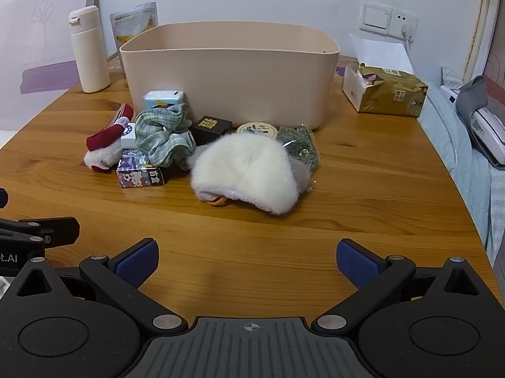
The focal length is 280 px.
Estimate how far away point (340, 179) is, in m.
0.31
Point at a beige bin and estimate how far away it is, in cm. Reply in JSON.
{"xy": [231, 82], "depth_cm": 31.9}
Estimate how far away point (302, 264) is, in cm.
22.5
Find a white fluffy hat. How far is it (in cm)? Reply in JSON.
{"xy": [250, 172], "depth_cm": 25.0}
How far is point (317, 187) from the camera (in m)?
0.30
